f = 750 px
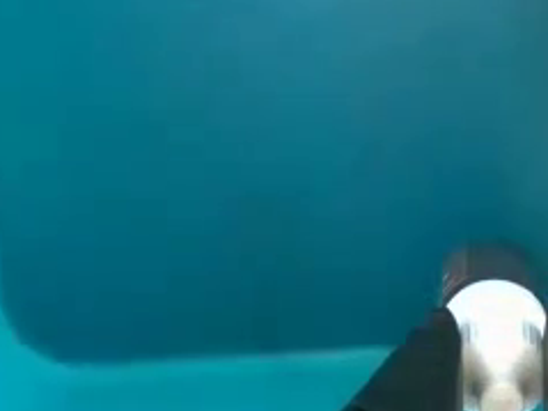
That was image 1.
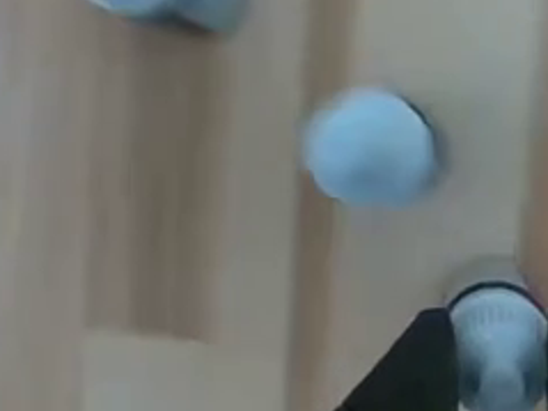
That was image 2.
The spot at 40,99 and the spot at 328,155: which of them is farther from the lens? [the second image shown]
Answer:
spot at 40,99
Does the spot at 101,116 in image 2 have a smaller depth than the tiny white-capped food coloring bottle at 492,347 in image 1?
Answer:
no
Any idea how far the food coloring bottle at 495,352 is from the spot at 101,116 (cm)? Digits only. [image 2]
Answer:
9.7
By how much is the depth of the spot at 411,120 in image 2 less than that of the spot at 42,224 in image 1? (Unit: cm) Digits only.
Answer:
6.3
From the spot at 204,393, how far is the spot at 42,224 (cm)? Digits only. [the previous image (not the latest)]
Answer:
4.9
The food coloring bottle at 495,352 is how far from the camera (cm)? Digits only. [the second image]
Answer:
10.0
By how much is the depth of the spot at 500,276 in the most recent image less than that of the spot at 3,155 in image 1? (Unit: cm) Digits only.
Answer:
2.8
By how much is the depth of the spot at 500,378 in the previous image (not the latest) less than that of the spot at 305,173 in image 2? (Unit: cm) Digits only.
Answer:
5.3
